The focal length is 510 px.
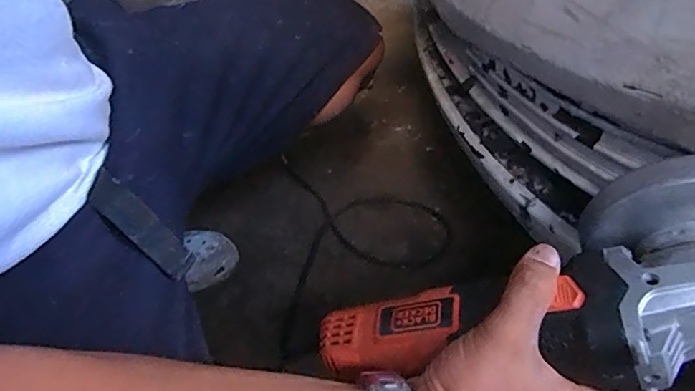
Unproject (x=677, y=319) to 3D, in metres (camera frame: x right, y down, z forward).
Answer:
(0.166, 0.062, 0.250)

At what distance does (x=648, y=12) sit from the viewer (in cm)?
27.9

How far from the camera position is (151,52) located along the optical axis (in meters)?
0.490

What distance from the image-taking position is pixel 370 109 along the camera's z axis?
1.159 metres

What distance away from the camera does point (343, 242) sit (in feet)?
2.708

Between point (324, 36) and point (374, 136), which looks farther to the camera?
point (374, 136)

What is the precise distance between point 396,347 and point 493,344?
79 mm

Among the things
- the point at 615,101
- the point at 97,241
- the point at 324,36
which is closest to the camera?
the point at 615,101

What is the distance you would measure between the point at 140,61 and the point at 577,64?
376mm

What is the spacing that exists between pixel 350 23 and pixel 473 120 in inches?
7.05

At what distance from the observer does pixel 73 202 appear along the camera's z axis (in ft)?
1.199

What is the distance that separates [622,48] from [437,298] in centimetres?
18.9

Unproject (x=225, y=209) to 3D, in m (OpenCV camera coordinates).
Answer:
(-0.211, 0.024, 0.885)

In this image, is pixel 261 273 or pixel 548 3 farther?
pixel 261 273

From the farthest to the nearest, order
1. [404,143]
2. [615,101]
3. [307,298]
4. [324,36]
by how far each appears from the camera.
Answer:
[404,143], [307,298], [324,36], [615,101]

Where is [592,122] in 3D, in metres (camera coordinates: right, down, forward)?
(0.181, -0.054, 0.368)

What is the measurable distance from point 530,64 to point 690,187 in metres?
0.158

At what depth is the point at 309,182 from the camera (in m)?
0.950

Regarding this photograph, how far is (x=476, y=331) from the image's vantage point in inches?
10.63

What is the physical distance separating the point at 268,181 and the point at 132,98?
0.510m

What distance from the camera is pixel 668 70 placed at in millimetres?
278

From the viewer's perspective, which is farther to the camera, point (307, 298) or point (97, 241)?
point (307, 298)

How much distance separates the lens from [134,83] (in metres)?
0.462
